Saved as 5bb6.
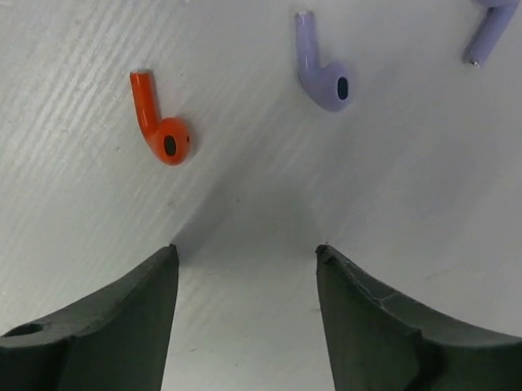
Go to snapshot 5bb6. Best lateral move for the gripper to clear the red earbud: right.
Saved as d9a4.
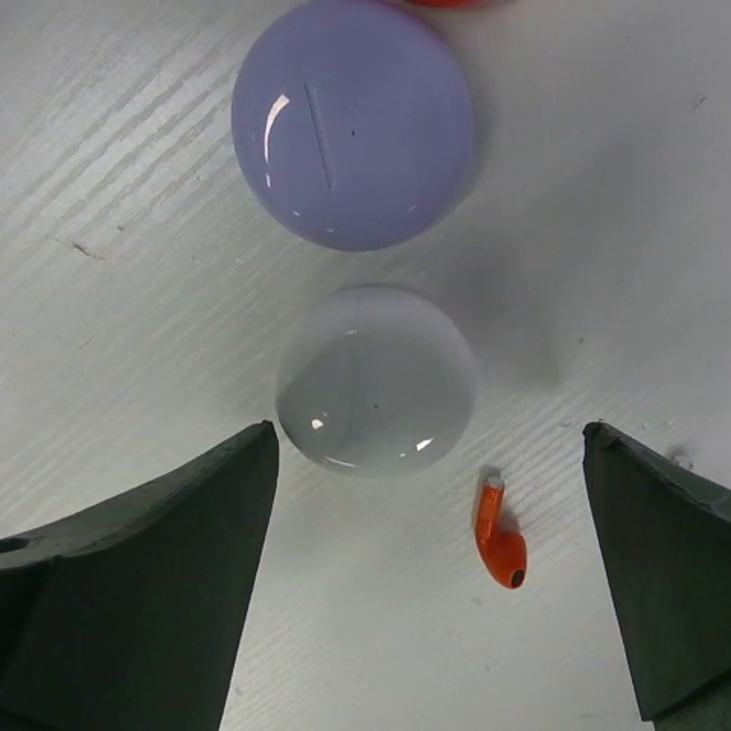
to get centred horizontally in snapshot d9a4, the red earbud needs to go left.
